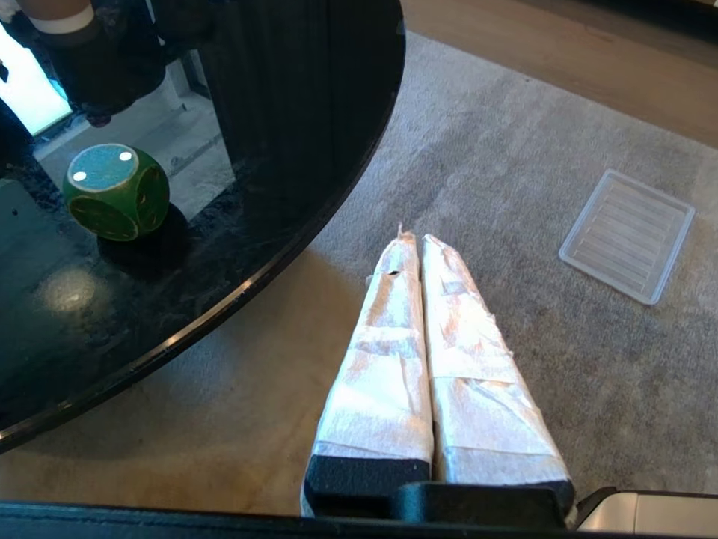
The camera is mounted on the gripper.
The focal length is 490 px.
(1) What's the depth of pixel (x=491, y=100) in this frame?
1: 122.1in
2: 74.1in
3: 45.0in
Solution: 3: 45.0in
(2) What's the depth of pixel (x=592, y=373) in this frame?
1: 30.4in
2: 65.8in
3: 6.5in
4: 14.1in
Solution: 1: 30.4in
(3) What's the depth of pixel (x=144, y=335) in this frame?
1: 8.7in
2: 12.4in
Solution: 2: 12.4in
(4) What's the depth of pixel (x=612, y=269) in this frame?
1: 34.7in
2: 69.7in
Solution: 1: 34.7in
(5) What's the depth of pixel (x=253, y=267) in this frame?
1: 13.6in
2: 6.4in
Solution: 1: 13.6in
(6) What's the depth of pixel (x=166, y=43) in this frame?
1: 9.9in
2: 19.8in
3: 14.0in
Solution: 2: 19.8in
